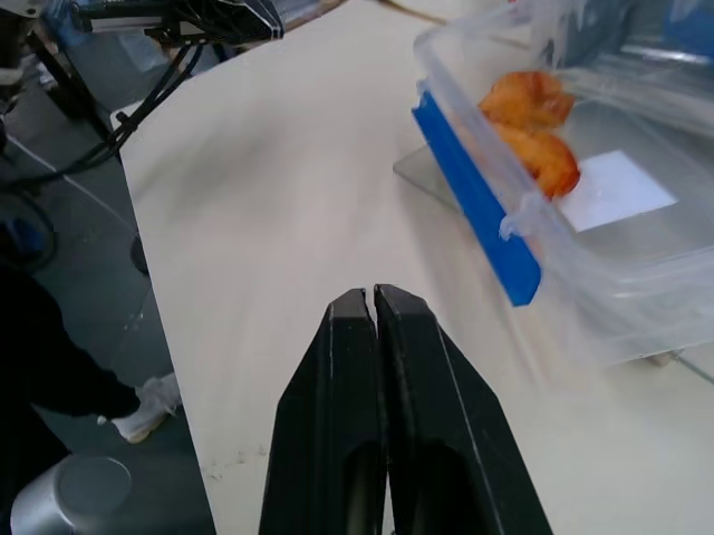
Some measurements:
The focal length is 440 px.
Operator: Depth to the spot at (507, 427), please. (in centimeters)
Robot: Roughly 6.1 cm from the viewpoint.
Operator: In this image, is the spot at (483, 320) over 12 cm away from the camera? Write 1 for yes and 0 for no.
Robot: 1
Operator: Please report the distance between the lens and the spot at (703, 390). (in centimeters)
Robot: It's 18.0 cm away.
